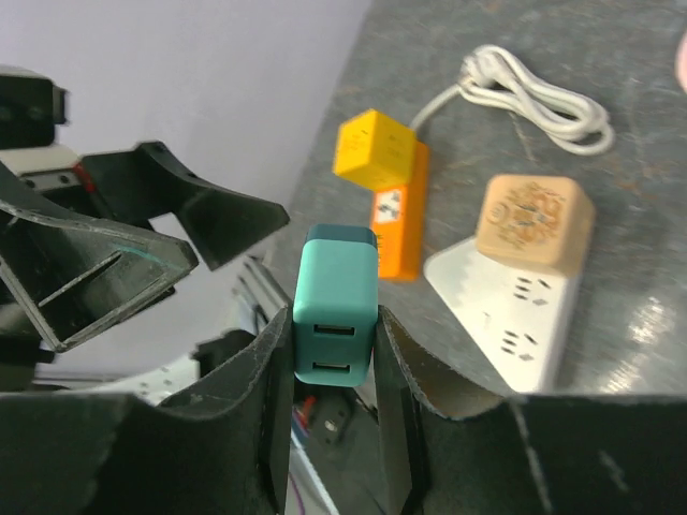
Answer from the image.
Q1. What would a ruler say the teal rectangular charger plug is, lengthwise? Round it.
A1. about 6 centimetres

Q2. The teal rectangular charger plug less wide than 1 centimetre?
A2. no

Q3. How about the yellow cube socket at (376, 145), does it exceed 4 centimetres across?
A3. yes

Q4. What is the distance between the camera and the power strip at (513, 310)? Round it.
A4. about 32 centimetres

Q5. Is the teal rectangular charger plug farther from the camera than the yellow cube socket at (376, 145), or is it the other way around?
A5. the yellow cube socket

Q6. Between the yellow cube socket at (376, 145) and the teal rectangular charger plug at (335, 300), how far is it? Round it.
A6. about 31 centimetres

